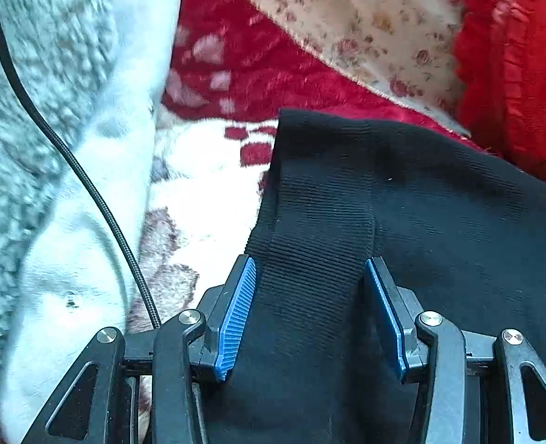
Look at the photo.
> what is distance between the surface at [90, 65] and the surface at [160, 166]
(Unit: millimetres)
81 millimetres
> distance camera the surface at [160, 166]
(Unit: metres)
0.176 metres
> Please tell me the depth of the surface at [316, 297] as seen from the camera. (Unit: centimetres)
12.0 centimetres
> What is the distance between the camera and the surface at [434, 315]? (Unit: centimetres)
7.5 centimetres
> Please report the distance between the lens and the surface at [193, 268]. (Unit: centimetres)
14.2 centimetres
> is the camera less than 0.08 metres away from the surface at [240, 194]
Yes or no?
no
